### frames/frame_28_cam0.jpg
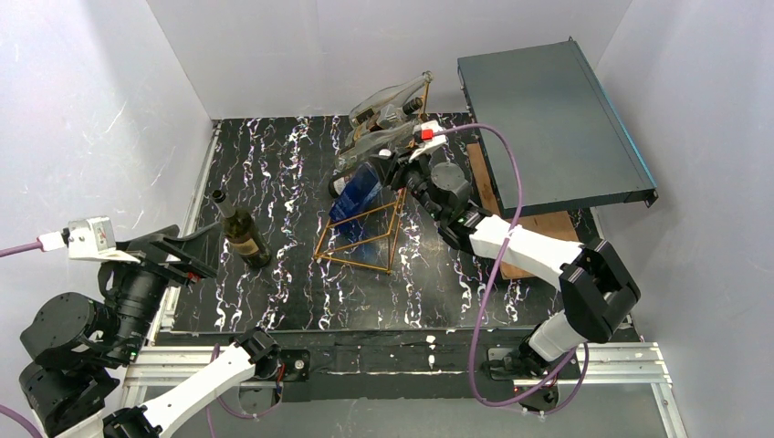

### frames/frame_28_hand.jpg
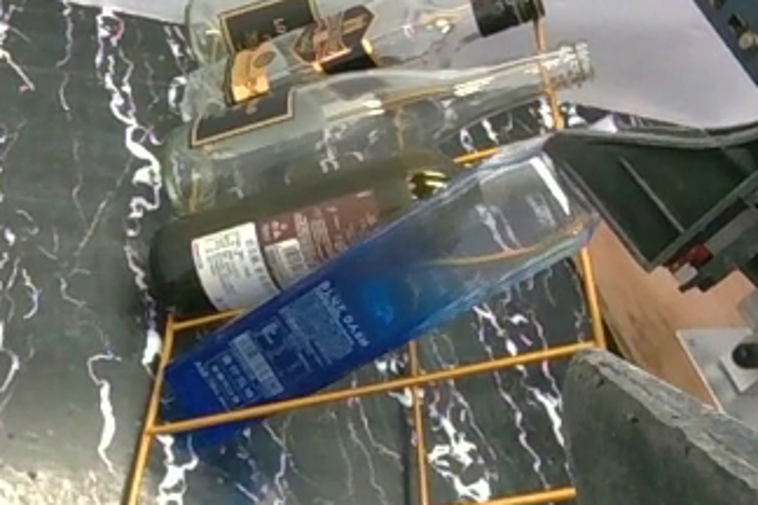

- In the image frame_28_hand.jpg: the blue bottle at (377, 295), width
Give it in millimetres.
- About 59 millimetres
